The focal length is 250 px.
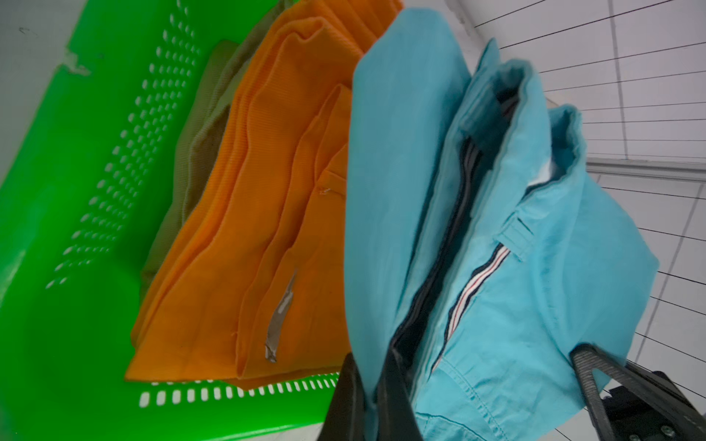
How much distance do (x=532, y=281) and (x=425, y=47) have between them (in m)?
0.159

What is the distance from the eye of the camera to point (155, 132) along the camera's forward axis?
16.6cm

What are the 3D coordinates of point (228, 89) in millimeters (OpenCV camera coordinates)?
(-83, -79, 160)

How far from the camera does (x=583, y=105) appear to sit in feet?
1.546

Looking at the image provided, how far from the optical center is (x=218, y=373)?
16.2 centimetres

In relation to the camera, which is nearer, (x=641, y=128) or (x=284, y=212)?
(x=284, y=212)

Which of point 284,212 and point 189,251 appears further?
point 284,212

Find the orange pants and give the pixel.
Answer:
(267, 229)

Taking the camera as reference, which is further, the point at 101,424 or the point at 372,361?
the point at 101,424

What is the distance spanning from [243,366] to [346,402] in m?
0.136

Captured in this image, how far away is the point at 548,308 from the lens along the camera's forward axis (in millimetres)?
175

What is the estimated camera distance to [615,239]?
0.594 feet

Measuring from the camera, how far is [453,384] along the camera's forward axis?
187 mm

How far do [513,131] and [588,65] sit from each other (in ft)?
1.551

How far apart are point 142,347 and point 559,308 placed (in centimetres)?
26.4

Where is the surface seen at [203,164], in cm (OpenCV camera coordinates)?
(-10.2, -3.5, 16.4)

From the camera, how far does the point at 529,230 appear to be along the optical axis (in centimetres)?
11.8

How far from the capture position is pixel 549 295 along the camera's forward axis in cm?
17.0
